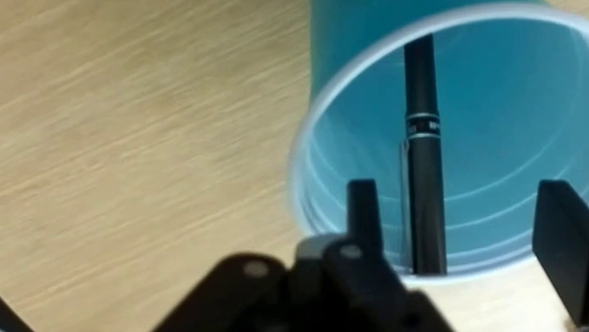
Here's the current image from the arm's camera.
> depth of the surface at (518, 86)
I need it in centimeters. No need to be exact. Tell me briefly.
It's roughly 21 centimetres from the lens.
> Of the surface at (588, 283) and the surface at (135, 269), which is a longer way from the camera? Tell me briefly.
I'd go with the surface at (135, 269).
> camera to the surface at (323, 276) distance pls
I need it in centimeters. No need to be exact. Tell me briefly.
Approximately 12 centimetres.
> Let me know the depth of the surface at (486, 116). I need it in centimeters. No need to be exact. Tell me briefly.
I'd say 22 centimetres.
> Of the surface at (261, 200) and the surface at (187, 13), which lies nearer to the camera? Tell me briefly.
That would be the surface at (187, 13).
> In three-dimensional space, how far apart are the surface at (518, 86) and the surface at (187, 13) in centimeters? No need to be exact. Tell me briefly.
Close to 13 centimetres.
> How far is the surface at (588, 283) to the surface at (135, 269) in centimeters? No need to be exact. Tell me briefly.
About 28 centimetres, straight-line.
